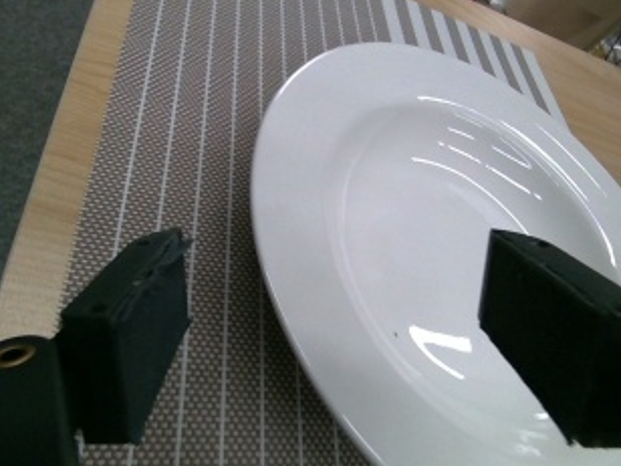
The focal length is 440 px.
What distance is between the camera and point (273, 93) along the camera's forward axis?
0.209 meters

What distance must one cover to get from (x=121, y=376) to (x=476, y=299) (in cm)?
16.3

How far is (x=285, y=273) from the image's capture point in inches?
4.83

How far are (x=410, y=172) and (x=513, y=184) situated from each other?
0.059 m

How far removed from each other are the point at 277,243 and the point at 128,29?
134 millimetres

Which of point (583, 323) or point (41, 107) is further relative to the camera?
point (41, 107)

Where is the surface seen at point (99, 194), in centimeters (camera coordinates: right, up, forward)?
(-7.3, 1.3, 14.9)

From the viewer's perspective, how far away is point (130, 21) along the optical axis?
0.634 ft

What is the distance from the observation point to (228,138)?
0.605 feet

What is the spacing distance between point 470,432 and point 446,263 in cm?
7.7

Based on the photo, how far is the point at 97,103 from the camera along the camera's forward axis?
0.545 ft

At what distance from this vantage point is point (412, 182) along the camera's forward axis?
0.684 ft

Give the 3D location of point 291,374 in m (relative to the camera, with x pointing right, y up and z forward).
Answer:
(-0.007, -0.047, 0.147)

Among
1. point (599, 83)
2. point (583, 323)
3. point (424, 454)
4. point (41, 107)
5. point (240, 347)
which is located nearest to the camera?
point (583, 323)

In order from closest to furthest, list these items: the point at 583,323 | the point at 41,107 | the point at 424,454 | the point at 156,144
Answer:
the point at 583,323, the point at 424,454, the point at 156,144, the point at 41,107

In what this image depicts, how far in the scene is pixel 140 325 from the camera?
0.233 ft

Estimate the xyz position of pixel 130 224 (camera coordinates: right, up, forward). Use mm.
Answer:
(-62, 3, 148)

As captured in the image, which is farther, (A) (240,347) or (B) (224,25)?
(B) (224,25)

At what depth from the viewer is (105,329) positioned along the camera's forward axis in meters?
0.063

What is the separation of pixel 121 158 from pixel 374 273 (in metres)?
0.105

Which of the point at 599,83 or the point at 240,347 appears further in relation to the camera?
the point at 599,83

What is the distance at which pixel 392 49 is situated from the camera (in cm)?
20.4

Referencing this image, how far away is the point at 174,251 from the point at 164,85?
120 mm
